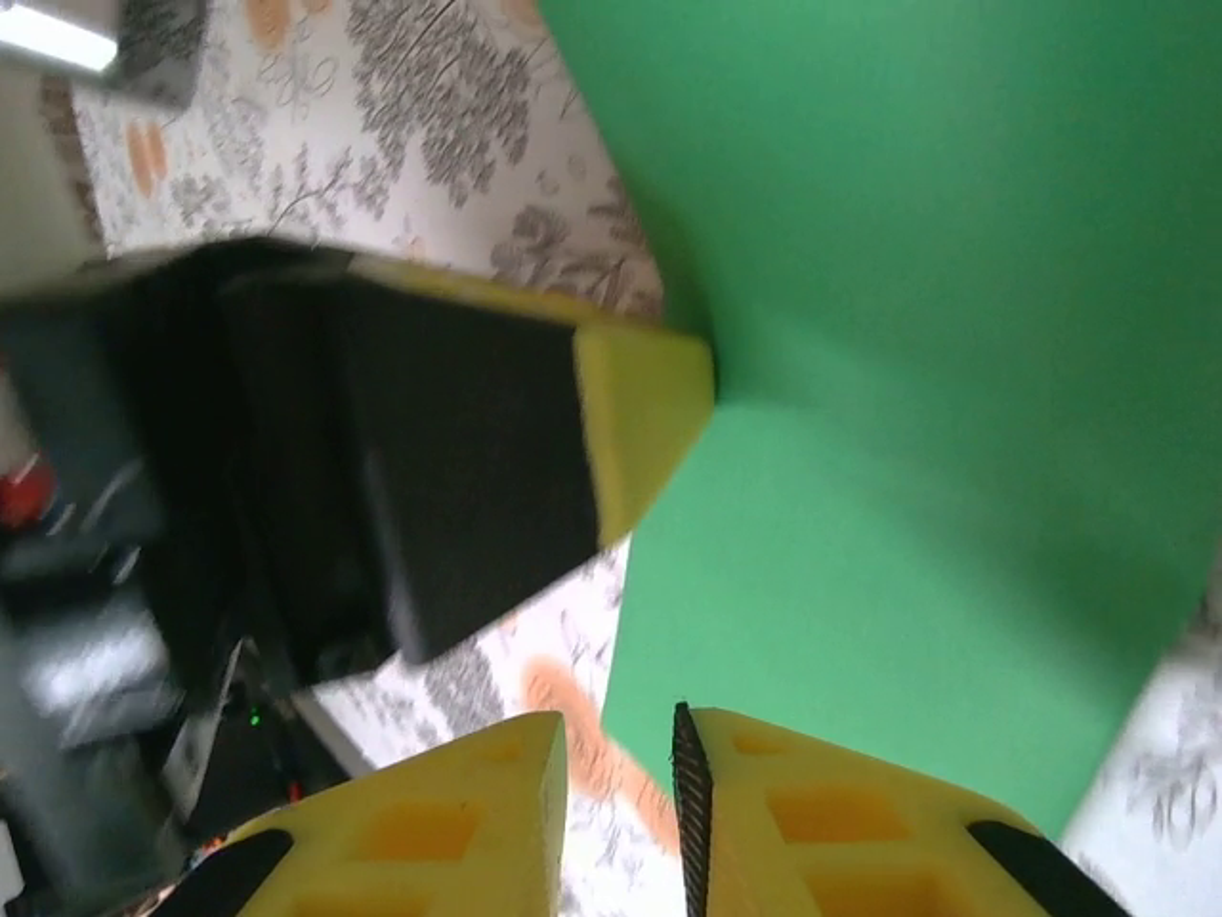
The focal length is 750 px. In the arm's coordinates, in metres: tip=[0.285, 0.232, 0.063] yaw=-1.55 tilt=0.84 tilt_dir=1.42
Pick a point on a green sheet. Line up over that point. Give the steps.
Green sheet: pixel (930, 218)
Where the gripper would land: (856, 597)
Error right in the image ≈ 0.007 m
Error up in the image ≈ 0.062 m
Image right, in the arm's axes = (cos(yaw), sin(yaw)) = (cos(-1.55), sin(-1.55)) = (0.021, -1.000)
Image up, in the arm's axes = (-sin(yaw), cos(yaw)) = (1.000, 0.021)
Move = error right × image right + error up × image up = 0.007 × (0.021, -1.000) + 0.062 × (1.000, 0.021) = (0.062, -0.006) m
Target = tip + move = (0.285, 0.232) + (0.062, -0.006) = (0.347, 0.226) m
Length of the move = √(0.062² + (-0.006)²) = 0.062 m
Lined up before the move (within 0.02 m)? 0.062 ≥ 0.02, so no
